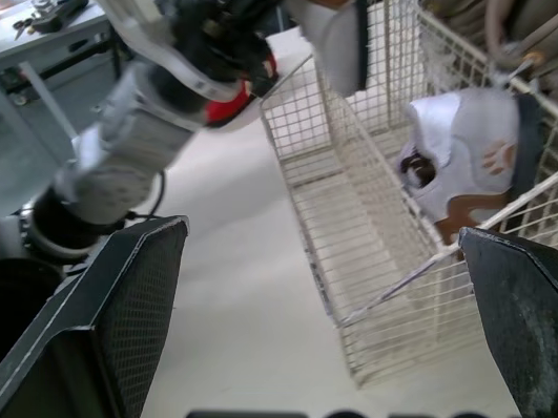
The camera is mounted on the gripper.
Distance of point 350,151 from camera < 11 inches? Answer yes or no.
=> no
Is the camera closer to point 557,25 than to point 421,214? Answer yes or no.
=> yes
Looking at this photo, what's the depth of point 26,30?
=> 47.9 inches
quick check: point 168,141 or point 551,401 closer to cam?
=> point 551,401
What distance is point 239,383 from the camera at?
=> 12.7 inches
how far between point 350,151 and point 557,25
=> 10.5 inches
